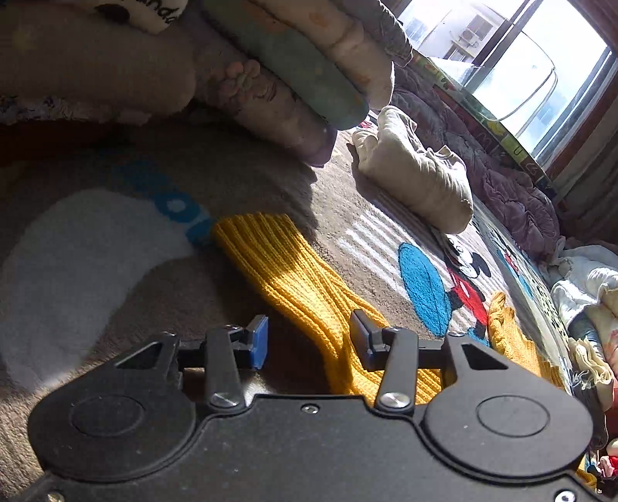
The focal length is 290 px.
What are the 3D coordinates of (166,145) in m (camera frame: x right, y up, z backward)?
(-0.114, 0.082, -0.197)

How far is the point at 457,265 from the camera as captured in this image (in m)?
0.375

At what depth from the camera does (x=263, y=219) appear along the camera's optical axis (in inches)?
7.40

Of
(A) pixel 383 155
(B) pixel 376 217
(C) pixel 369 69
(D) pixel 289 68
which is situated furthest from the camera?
(A) pixel 383 155

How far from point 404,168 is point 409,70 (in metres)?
1.373

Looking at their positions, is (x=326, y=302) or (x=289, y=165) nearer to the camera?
(x=326, y=302)

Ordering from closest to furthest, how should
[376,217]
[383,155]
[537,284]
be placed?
[376,217] < [383,155] < [537,284]

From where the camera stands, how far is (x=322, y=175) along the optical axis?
325mm

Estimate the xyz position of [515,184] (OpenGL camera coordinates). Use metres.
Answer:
(1.155, 0.364, -1.300)

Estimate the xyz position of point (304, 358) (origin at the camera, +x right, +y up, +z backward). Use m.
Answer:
(-0.003, -0.057, -0.143)

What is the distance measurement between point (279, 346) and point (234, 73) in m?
0.212

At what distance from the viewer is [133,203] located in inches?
5.76

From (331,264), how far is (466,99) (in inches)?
65.78

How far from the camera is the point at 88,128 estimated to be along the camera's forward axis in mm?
138

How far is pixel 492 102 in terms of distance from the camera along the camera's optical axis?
50.70 inches

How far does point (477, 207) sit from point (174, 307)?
3.708 ft

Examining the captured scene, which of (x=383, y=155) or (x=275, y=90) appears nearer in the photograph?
(x=275, y=90)

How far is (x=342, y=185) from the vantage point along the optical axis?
336 mm

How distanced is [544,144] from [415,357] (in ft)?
6.671

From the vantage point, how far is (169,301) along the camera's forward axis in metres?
0.123

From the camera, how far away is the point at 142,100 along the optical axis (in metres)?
0.144

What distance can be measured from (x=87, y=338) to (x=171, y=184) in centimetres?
11.9

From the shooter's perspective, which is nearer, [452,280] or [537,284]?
[452,280]
